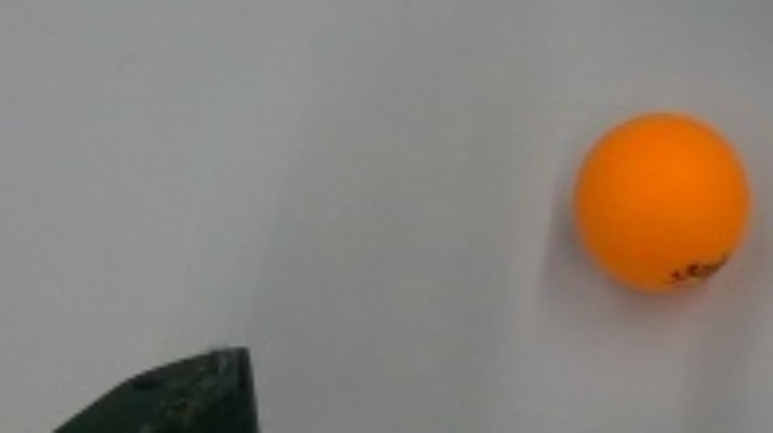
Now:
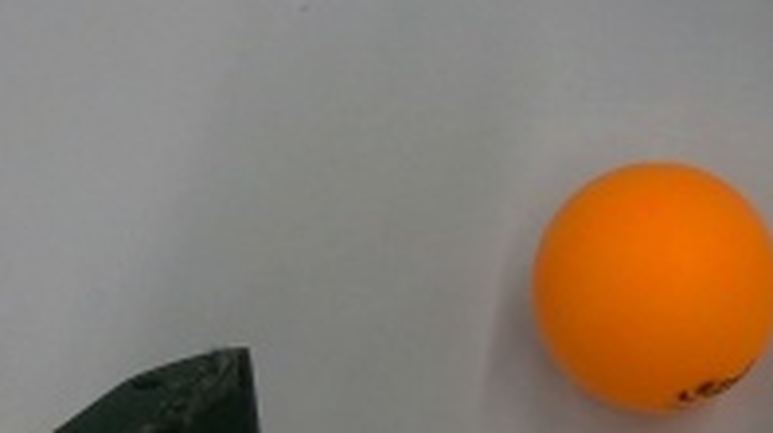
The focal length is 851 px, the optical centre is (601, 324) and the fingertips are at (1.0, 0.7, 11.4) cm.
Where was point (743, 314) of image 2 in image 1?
[721, 219]
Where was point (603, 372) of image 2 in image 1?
[621, 258]
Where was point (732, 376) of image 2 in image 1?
[712, 263]
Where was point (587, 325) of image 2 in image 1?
[610, 225]
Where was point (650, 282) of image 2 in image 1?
[653, 194]
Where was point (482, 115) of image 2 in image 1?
[534, 84]
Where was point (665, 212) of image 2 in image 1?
[668, 146]
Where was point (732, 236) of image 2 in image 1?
[715, 164]
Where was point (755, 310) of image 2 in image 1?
[730, 217]
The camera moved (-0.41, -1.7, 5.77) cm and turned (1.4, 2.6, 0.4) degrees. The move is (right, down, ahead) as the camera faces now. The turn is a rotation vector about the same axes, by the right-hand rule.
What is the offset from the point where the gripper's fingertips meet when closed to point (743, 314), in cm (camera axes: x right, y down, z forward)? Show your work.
In image 1: (721, 219)
Lens distortion: small
Without the rotation = (721, 219) rotated by (-1.4, -2.6, -0.4) degrees = (681, 240)
Disparity in y = 240 - 314 = -74 px
Pixels from centre = 240 - 324 = -84 px
Depth = (focal length × move down - pixels from centre × move ahead) / disparity = (851 × (-1.7) - (-84) × 5.77) / (-74) = (-1446.7 - (-484.68)) / (-74) = -962.02 / (-74) = 13.0 cm
Right of the camera = (x - centre x) × depth / focal length = (743 - 601) × 13.0 / 851 = 2.2 cm
Down from the camera = (y - centre y) × depth / focal length = (314 - 324) × 13.0 / 851 = -0.2 cm
Offset = (right, down, depth) - fingertips = (2.2, -0.2, 13.0) - (1.0, 0.7, 11.4) = (1.2, -0.9, 1.6) cm
Would the fingertips close on that exact spot? no
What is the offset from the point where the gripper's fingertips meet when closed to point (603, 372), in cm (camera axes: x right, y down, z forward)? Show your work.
In image 1: (621, 258)
Lens distortion: small
Without the rotation = (621, 258) rotated by (-1.4, -2.6, -0.4) degrees = (582, 279)
Disparity in y = 279 - 372 = -93 px
Pixels from centre = 279 - 324 = -45 px
Depth = (focal length × move down - pixels from centre × move ahead) / disparity = (851 × (-1.7) - (-45) × 5.77) / (-93) = (-1446.7 - (-259.65)) / (-93) = -1187.05 / (-93) = 12.8 cm
Right of the camera = (x - centre x) × depth / focal length = (603 - 601) × 12.8 / 851 = 0.0 cm
Down from the camera = (y - centre y) × depth / focal length = (372 - 324) × 12.8 / 851 = 0.7 cm
Offset = (right, down, depth) - fingertips = (0.0, 0.7, 12.8) - (1.0, 0.7, 11.4) = (-1.0, 0.0, 1.4) cm
Would the fingertips close on that exact spot? maybe
